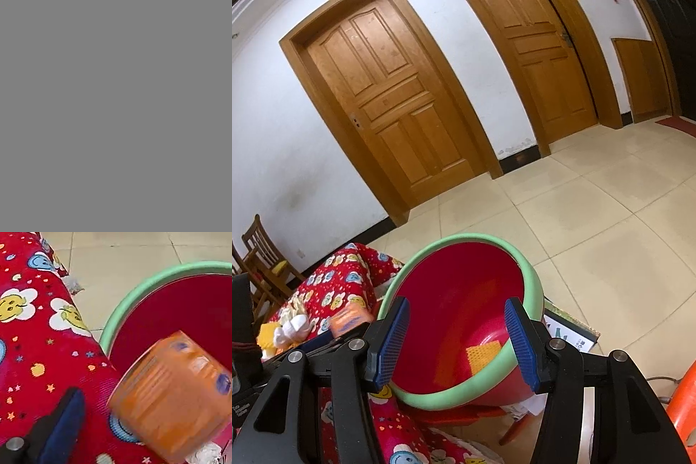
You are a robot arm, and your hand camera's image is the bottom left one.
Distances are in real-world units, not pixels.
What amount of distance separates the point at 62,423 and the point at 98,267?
1.055 m

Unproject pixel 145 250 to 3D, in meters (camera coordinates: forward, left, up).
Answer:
(1.152, -0.131, 0.455)

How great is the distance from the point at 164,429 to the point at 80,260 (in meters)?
1.104

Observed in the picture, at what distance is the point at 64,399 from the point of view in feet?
0.359

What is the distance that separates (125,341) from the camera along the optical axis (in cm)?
24.5

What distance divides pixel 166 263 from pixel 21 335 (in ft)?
3.423

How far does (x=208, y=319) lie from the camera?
0.289 meters

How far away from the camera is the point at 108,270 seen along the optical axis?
1069 millimetres

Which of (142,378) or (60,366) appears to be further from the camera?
(60,366)

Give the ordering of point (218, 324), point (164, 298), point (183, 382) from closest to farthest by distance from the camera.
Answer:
point (183, 382) < point (164, 298) < point (218, 324)

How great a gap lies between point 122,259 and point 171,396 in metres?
1.094

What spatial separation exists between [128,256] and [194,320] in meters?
0.923

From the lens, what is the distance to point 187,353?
0.341 feet

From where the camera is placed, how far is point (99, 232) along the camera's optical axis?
4.077ft

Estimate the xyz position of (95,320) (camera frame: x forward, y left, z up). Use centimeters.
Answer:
(91.5, 7.3, 9.8)

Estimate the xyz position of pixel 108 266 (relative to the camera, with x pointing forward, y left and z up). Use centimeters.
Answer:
(108.5, 3.8, 35.2)

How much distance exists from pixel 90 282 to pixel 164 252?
39.9cm

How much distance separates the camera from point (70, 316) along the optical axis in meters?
0.181

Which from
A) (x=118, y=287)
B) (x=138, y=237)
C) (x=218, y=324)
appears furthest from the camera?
(x=138, y=237)

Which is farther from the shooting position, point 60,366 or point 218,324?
point 218,324

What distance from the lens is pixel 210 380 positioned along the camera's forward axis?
97 mm

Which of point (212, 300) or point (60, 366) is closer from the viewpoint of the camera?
point (60, 366)

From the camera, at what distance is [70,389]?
116mm
